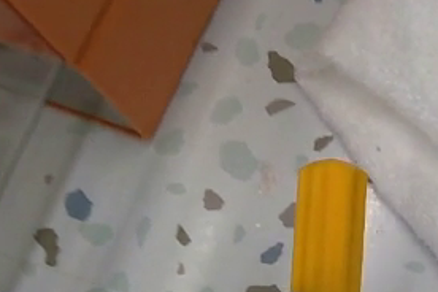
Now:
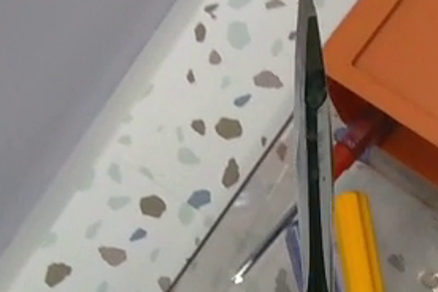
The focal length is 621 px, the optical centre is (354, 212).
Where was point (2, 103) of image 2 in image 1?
out of view
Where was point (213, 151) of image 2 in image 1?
out of view
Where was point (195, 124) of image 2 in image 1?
out of view
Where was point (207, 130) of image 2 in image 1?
out of view
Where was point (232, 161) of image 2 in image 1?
out of view
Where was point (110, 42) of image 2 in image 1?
out of view
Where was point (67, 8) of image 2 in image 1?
out of view
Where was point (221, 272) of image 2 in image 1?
out of view
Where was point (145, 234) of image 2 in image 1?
out of view
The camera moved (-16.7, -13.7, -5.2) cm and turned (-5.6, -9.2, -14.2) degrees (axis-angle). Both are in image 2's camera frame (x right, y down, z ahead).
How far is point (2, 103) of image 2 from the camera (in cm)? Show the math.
In image 1: out of view, so can't triangulate
Depth ≈ 37.1 cm
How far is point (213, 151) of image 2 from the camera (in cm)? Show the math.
In image 1: out of view, so can't triangulate
Depth ≈ 40.2 cm
